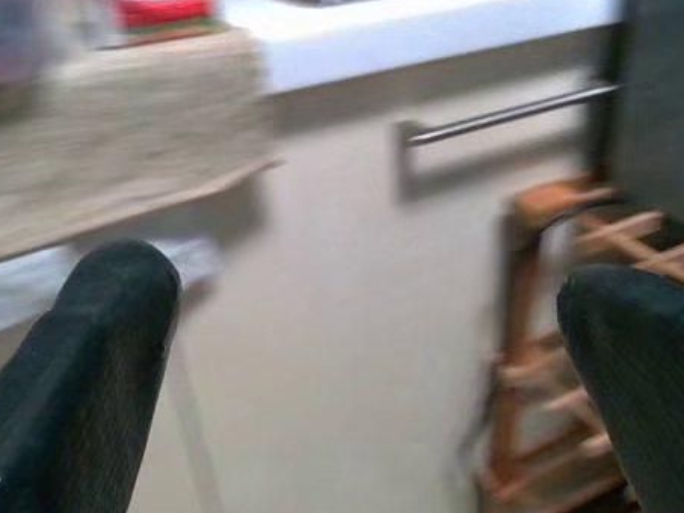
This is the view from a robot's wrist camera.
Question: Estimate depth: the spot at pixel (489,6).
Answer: Its depth is about 15.3 inches.

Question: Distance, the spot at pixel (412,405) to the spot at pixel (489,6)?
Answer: Around 13.3 inches.

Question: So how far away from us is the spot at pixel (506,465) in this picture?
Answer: 25.3 inches or so.

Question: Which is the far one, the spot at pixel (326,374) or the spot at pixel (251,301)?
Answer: The spot at pixel (326,374), I'd say.

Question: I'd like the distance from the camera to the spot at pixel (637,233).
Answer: Depth: 18.0 inches.

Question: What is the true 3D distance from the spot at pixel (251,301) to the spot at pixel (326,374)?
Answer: It comes to 4.1 inches.

